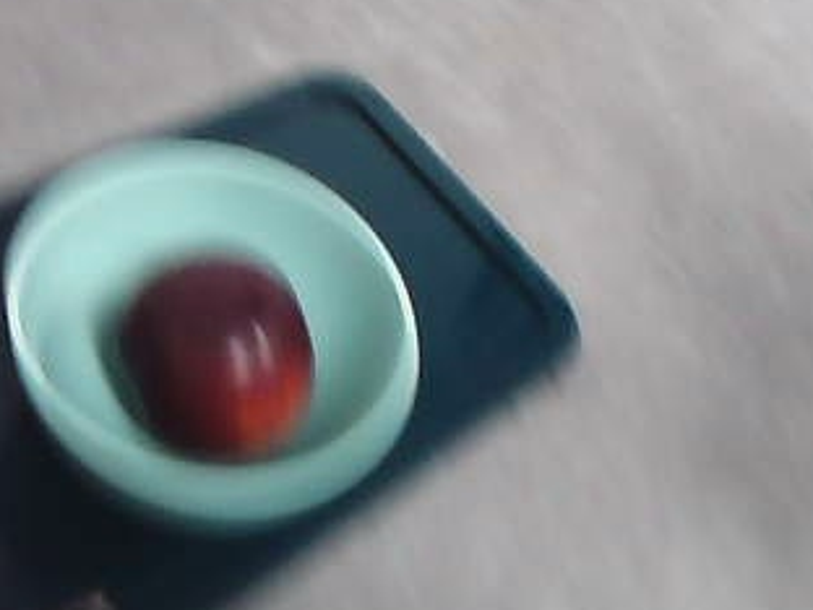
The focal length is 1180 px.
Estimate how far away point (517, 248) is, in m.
0.485
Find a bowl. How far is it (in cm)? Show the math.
Position in the image: (139, 207)
Edges: (21, 378), (403, 282)
Span in the image = sqrt((403 - 21)^2 + (378 - 282)^2) = 394 px
Real span: about 12.1 cm
Depth = focal length * real span / span in the image = 1180 * 12.1 / 394 = 36.2 cm
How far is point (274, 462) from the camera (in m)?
0.379
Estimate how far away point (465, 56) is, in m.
0.548
